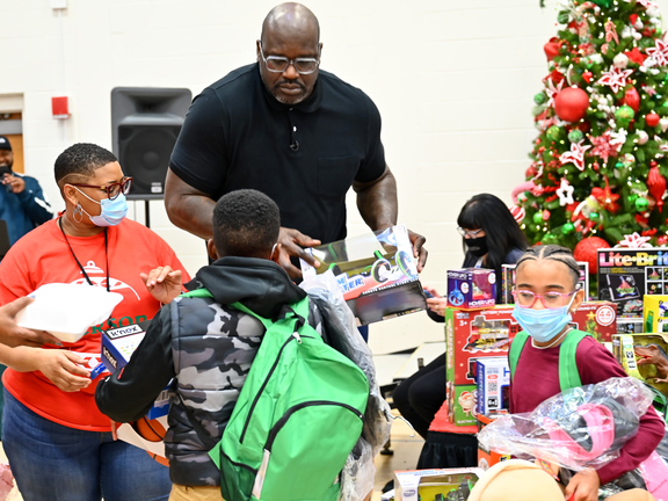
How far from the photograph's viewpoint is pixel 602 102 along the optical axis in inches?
190

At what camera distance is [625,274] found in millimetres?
2944

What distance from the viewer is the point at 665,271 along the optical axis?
2918mm

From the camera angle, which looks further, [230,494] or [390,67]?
[390,67]

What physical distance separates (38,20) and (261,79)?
473 cm

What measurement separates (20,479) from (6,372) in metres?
0.29

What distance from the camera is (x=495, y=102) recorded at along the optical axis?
19.0 ft

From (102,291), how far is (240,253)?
0.32 metres

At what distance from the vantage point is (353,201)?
6.05m

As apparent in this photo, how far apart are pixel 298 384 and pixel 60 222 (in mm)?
964

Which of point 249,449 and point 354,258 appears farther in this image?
point 354,258

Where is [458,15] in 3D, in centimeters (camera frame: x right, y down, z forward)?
(96, -182, 576)

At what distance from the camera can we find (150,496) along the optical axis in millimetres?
2001

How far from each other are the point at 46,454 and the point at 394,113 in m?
4.46

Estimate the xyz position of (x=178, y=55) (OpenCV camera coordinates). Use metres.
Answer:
(-1.30, -1.63, 6.12)

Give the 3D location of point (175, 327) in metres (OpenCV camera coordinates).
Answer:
(-0.34, 0.17, 1.58)

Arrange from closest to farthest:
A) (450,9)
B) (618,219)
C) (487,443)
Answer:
(487,443)
(618,219)
(450,9)

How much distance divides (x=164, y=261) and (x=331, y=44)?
13.7 feet

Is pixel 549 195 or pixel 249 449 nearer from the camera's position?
pixel 249 449

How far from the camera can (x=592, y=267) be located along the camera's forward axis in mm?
4750

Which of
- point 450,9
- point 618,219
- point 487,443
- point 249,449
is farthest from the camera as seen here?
point 450,9

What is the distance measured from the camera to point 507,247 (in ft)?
11.7

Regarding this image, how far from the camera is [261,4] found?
5.98 m
